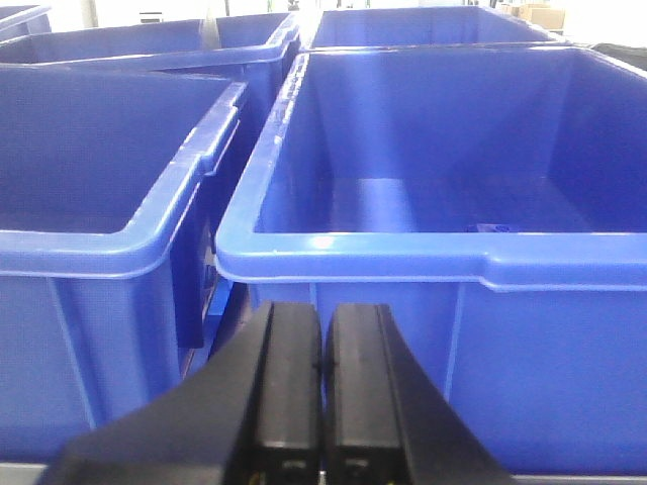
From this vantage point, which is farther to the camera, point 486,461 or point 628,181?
point 628,181

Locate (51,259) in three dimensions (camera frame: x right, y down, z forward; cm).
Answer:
(-11.5, 1.7, 22.2)

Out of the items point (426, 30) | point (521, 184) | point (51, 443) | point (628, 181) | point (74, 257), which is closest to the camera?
point (74, 257)

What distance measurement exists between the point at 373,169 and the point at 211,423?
2.021 feet

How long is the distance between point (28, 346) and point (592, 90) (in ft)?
1.878

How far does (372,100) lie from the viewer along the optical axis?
0.629 metres

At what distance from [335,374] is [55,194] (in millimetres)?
573

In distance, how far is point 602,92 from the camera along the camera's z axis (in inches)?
20.69

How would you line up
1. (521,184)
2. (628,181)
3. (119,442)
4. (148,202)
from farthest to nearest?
(521,184)
(628,181)
(148,202)
(119,442)

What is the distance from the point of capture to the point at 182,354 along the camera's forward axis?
0.320 m

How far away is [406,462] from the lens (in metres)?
0.066

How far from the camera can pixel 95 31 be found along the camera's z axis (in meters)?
0.791

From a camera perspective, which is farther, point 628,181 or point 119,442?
point 628,181

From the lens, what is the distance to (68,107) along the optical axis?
53.1 cm

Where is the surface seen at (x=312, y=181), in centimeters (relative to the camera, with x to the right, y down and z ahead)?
(0.2, -4.3, 54.5)

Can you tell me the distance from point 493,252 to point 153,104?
0.419 metres

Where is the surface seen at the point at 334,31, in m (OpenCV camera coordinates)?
(0.042, -0.350, 0.925)

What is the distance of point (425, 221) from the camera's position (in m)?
0.570

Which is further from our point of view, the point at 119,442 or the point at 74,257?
the point at 74,257

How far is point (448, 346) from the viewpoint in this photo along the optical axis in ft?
0.797

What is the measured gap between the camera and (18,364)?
0.261 meters

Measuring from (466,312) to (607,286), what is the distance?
58mm

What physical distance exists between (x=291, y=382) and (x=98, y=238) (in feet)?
0.564
